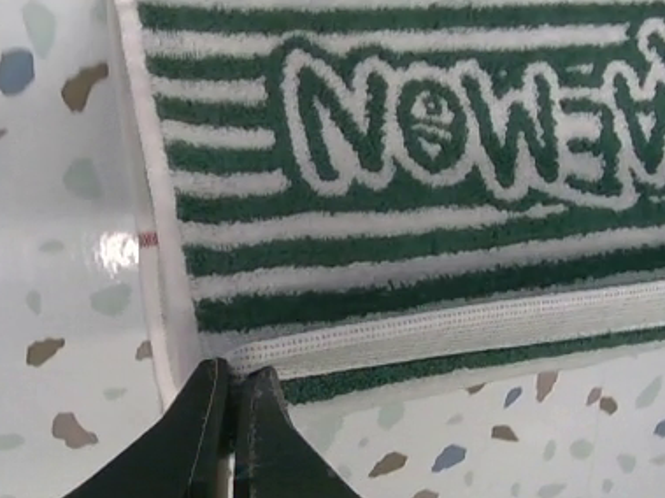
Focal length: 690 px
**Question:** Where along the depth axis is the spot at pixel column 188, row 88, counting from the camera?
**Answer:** 22.2 centimeters

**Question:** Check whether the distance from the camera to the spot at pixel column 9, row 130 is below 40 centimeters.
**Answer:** Yes

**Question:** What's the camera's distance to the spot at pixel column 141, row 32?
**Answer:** 21.6 centimeters

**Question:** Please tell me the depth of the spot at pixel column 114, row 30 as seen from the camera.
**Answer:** 21.8 centimeters

